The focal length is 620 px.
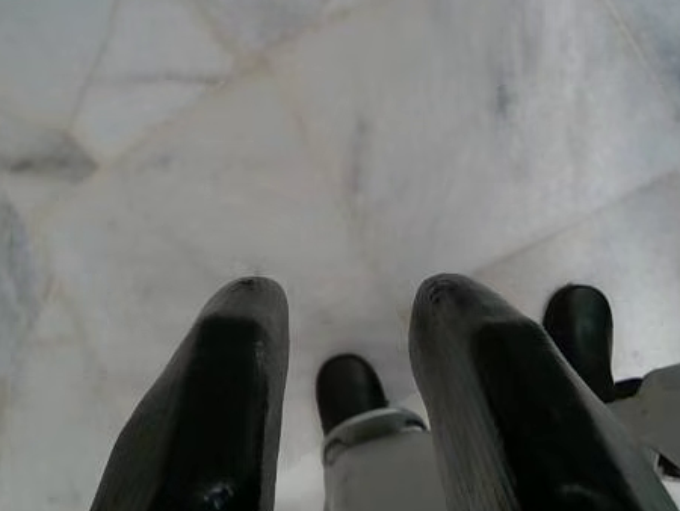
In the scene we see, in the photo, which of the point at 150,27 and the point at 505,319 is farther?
the point at 150,27

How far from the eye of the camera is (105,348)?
0.686m

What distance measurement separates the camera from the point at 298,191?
0.696 meters

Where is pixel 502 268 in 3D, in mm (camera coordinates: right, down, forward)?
(180, 15, 693)

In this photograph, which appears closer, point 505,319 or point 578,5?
point 505,319

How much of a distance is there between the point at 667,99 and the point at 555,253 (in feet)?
0.709

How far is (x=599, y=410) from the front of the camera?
0.067m

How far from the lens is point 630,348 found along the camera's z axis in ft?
2.274

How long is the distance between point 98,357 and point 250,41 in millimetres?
404

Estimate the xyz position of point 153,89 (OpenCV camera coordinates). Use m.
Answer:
(-0.219, -0.194, 0.707)

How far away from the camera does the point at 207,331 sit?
2.93 inches

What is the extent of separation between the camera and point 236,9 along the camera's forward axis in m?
0.713

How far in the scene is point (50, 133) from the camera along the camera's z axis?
0.706 m

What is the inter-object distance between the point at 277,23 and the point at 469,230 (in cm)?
32.6

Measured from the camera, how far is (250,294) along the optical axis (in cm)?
8.6

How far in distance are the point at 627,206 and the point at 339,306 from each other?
341 mm

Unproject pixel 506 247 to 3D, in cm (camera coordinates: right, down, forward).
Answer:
(18.5, -0.9, 69.4)

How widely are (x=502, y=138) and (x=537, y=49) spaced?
0.111m

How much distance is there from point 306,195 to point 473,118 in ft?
0.685

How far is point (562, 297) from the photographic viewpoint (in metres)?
0.687

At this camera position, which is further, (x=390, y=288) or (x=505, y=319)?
(x=390, y=288)
